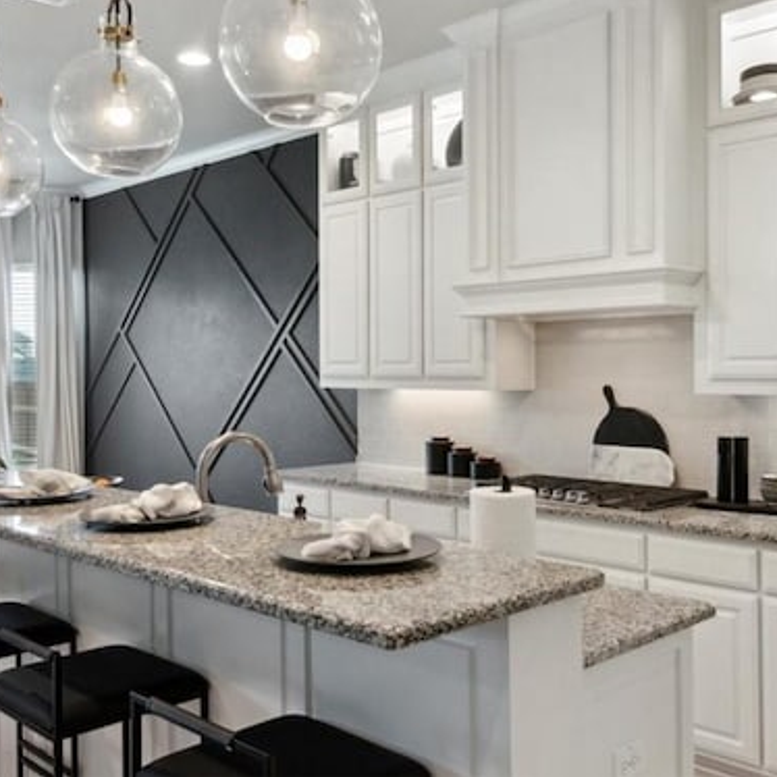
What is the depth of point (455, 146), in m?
4.469
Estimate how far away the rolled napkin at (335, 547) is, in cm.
180.0
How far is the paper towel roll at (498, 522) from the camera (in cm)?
204.5
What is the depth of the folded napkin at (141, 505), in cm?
237.3
